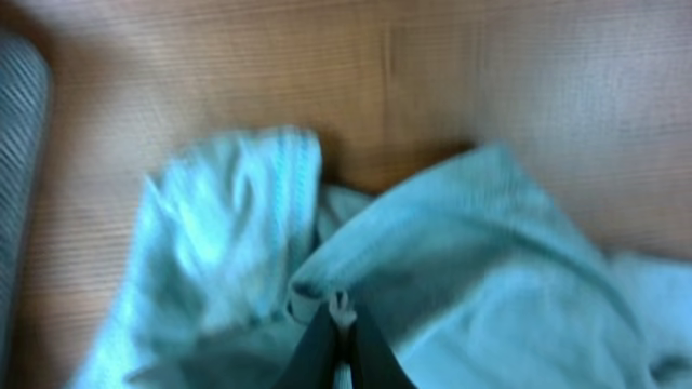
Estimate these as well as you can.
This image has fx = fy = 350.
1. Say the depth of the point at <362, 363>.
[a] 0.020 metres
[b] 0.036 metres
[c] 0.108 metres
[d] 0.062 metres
d
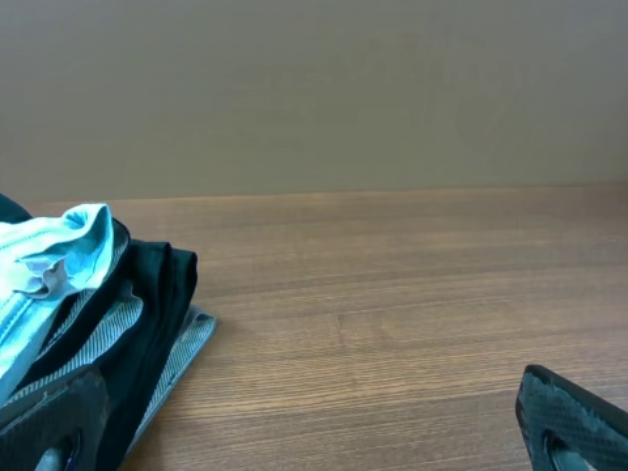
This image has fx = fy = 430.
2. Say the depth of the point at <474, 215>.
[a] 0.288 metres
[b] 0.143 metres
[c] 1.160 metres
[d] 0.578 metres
d
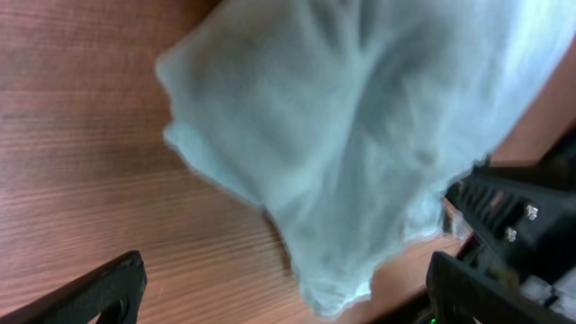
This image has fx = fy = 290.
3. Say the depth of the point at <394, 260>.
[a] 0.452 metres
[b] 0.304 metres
b
